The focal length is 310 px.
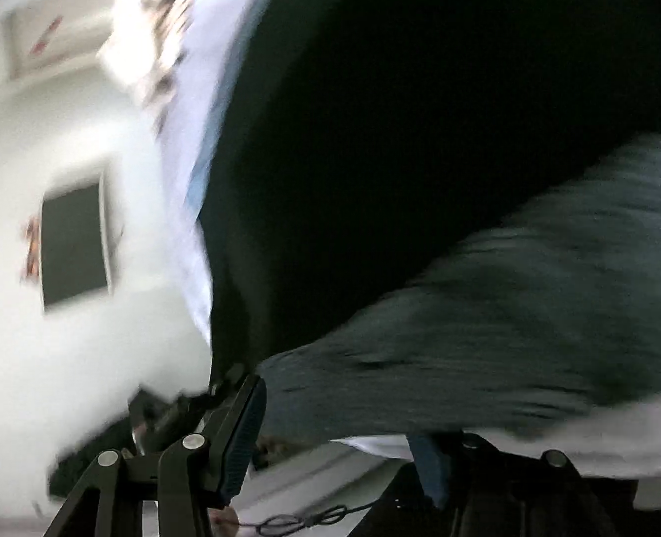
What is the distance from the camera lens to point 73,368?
1.018 meters

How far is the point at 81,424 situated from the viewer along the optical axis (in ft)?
3.118

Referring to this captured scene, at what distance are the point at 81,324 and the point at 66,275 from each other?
0.918 ft

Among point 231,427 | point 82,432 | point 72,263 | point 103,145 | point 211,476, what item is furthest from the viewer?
point 103,145

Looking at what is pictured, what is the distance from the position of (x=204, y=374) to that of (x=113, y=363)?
1.587 feet

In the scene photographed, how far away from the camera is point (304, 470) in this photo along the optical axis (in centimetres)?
88.1

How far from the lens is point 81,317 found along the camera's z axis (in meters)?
1.123

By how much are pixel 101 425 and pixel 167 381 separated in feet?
1.434

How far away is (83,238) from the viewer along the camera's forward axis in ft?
4.057

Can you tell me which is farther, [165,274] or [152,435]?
[165,274]

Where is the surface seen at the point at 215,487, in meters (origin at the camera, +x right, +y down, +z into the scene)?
(-0.029, 0.053, 0.057)

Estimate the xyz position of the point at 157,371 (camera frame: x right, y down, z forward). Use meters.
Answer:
(-0.847, 0.481, 1.245)

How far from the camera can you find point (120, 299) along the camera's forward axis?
1267 millimetres

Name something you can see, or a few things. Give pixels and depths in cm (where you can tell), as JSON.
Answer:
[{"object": "thin black cable", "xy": [306, 520]}, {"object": "dark rectangular panel", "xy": [74, 244], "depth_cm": 119.9}, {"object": "pants", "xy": [436, 165]}]

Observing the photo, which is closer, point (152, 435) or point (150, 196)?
point (152, 435)

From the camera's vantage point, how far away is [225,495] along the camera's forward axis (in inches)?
2.25

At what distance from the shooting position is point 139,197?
148.2 cm

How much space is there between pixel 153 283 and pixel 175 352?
14.80 inches
